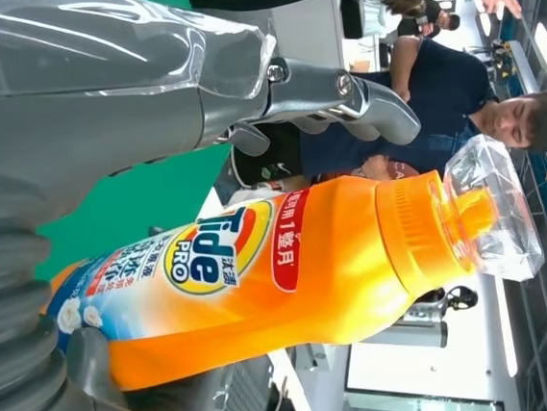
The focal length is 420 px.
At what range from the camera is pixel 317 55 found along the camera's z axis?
7.005ft

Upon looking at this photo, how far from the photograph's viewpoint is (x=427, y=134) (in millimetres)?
1315

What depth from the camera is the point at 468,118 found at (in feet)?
4.22

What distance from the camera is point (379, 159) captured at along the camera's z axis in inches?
55.08

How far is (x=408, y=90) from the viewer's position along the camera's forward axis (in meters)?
1.30

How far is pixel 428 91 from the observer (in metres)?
1.29

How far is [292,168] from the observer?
4.796 ft

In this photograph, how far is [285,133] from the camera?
1410 millimetres

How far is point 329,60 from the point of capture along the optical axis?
2.14 m
